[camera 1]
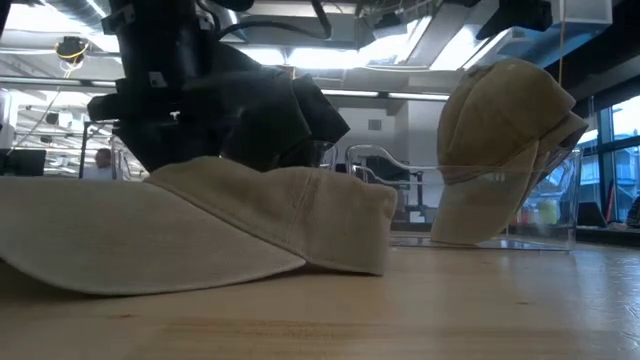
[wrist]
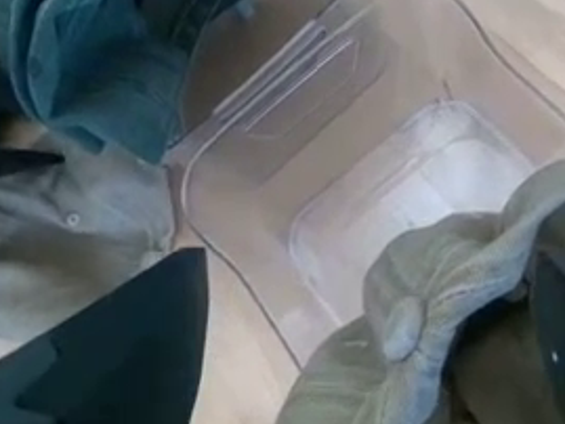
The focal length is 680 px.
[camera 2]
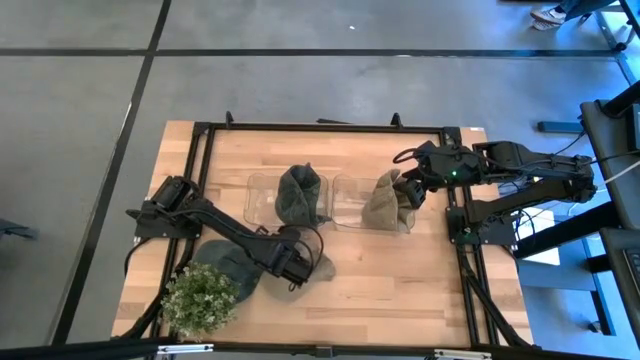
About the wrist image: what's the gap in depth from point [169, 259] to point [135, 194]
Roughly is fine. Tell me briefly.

Roughly 34 centimetres.

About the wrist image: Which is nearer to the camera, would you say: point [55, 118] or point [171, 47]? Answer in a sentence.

Point [55, 118] is closest.

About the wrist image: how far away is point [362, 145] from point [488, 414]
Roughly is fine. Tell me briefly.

Around 22 centimetres.

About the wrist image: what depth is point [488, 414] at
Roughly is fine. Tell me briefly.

Approximately 24 centimetres.

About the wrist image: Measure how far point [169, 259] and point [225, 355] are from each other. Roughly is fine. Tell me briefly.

Close to 34 centimetres.

